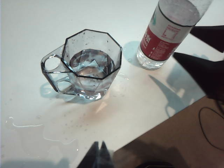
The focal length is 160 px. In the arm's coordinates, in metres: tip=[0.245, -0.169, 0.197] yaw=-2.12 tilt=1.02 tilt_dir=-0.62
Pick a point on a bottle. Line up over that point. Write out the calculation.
Bottle: pixel (164, 35)
Where the gripper would land: (93, 163)
Offset right in the image ≈ 0.092 m
Offset up in the image ≈ 0.175 m
Image right, in the arm's axes = (cos(yaw), sin(yaw)) = (cos(-2.12), sin(-2.12)) = (-0.522, -0.853)
Image up, in the arm's axes = (-sin(yaw), cos(yaw)) = (0.853, -0.522)
Move = offset right × image right + offset up × image up = 0.092 × (-0.522, -0.853) + 0.175 × (0.853, -0.522) = (0.101, -0.170) m
Goal = tip + move = (0.245, -0.169) + (0.101, -0.170) = (0.346, -0.339) m
Length of the move = √(0.101² + (-0.170)²) = 0.198 m
Lined up before moving (within 0.02 m)? 0.198 ≥ 0.02, so no
